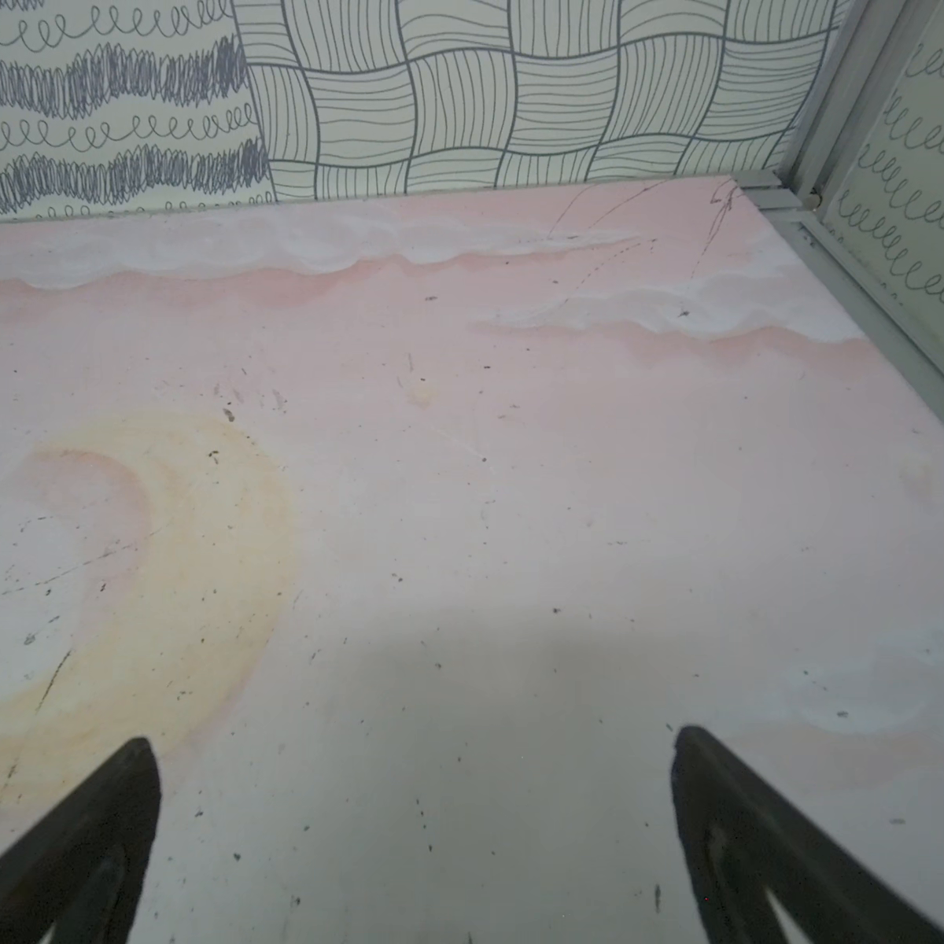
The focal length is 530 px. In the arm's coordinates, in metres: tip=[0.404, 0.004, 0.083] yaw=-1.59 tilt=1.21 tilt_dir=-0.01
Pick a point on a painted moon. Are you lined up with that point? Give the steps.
Painted moon: at (149, 673)
Going straight down, the gripper lands at: (418, 840)
Offset right in the image ≈ -0.088 m
Offset up in the image ≈ 0.043 m
Image right, in the arm's axes = (cos(yaw), sin(yaw)) = (cos(-1.59), sin(-1.59)) = (-0.019, -1.000)
Image up, in the arm's axes = (-sin(yaw), cos(yaw)) = (1.000, -0.019)
Move = offset right * image right + offset up * image up = -0.088 * (-0.019, -1.000) + 0.043 * (1.000, -0.019) = (0.045, 0.087) m
Goal = tip + move = (0.404, 0.004) + (0.045, 0.087) = (0.449, 0.091) m
Distance to move = sqrt(0.045^2 + 0.087^2) = 0.098 m
Lined up (within 0.02 m)? 0.098 >= 0.02, so no
